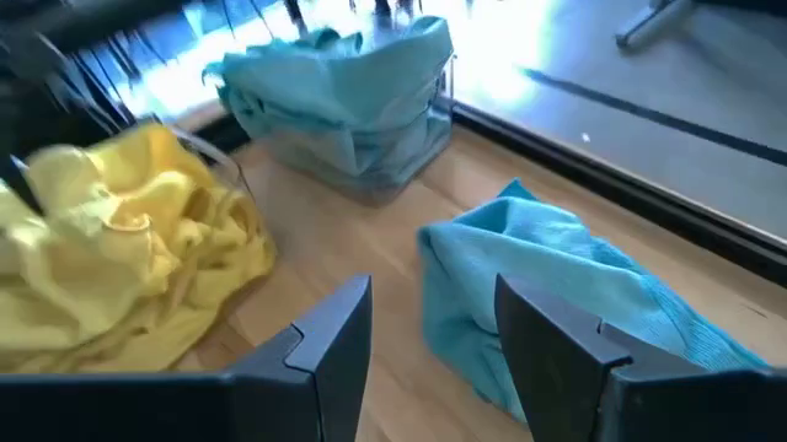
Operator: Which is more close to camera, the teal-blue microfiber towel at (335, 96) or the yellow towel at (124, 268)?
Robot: The yellow towel is nearer.
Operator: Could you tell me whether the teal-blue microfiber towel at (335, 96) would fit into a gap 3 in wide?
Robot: Nope
